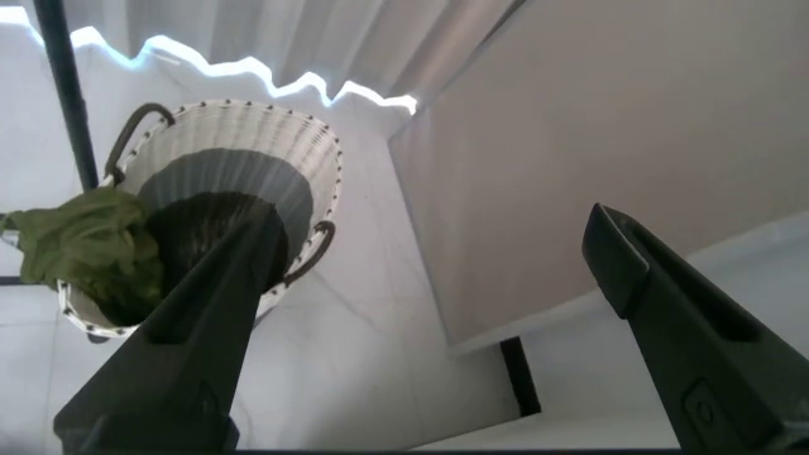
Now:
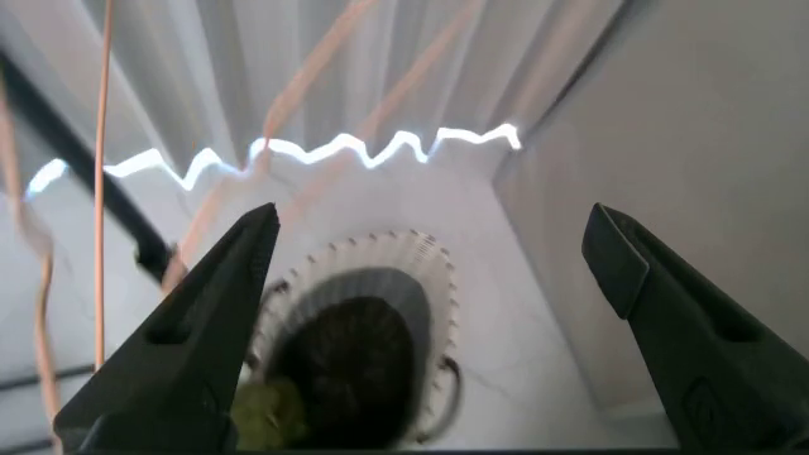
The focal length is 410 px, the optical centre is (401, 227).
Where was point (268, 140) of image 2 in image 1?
[168, 41]
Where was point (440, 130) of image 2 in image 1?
[347, 83]
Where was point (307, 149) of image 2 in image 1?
[211, 62]
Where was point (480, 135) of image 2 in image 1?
[384, 99]
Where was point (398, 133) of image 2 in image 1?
[307, 73]
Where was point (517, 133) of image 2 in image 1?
[416, 105]
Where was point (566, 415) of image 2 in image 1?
[422, 348]
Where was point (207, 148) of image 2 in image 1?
[91, 27]
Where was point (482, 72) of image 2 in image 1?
[395, 29]
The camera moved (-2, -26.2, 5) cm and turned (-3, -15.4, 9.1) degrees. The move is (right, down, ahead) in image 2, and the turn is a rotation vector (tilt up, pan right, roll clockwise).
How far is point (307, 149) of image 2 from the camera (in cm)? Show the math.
In image 1: (211, 62)
Lens distortion: small
Corrected for the turn = (211, 62) rotated by (3, 15.4, -9.1) degrees = (307, 74)
Disparity in y = 74 - 149 = -75 px
Pixels from centre = 74 - 227 = -153 px
Depth = (focal length * move down - pixels from centre * move ahead) / disparity = (410 * (-26.2) - (-153) * 5) / (-75) = (-10742 - (-765)) / (-75) = -9977 / (-75) = 133.0 cm
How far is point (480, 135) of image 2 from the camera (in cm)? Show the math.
In image 1: (384, 99)
Lens distortion: small
Corrected for the turn = (384, 99) rotated by (3, 15.4, -9.1) degrees = (473, 68)
Disparity in y = 68 - 135 = -67 px
Pixels from centre = 68 - 227 = -159 px
Depth = (focal length * move down - pixels from centre * move ahead) / disparity = (410 * (-26.2) - (-159) * 5) / (-67) = (-10742 - (-795)) / (-67) = -9947 / (-67) = 148.5 cm
